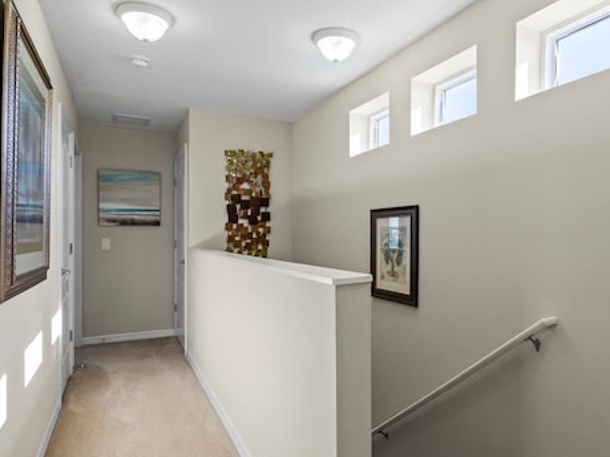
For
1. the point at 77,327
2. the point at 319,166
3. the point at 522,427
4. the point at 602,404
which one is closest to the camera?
the point at 602,404

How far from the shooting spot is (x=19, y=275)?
75.9 inches

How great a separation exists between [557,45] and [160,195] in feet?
14.4

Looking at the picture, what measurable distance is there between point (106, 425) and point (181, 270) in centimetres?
206

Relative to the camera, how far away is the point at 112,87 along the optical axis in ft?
12.5

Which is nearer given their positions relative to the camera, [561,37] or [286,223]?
[561,37]

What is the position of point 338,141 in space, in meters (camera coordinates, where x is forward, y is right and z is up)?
(3.88, 0.30, 0.75)

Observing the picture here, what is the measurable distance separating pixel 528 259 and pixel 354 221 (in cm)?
170

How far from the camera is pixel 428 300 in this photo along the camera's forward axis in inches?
103

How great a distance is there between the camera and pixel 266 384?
2133 mm

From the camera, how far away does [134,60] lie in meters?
3.21

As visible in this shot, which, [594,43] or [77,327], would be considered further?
[77,327]

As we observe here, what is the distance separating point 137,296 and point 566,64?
476cm

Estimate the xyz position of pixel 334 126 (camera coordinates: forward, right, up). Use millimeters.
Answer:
(3942, 266, 886)

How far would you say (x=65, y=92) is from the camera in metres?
3.59

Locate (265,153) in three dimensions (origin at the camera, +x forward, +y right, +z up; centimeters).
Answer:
(470, -39, 77)

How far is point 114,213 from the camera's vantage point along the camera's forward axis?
519 cm

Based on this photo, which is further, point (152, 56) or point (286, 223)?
point (286, 223)

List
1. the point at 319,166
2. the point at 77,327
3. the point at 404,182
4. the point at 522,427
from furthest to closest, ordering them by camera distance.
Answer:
the point at 77,327 → the point at 319,166 → the point at 404,182 → the point at 522,427

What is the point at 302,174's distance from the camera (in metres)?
4.57

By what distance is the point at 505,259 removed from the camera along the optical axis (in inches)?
82.4

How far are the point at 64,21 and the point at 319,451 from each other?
8.66ft

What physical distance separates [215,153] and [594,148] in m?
3.44
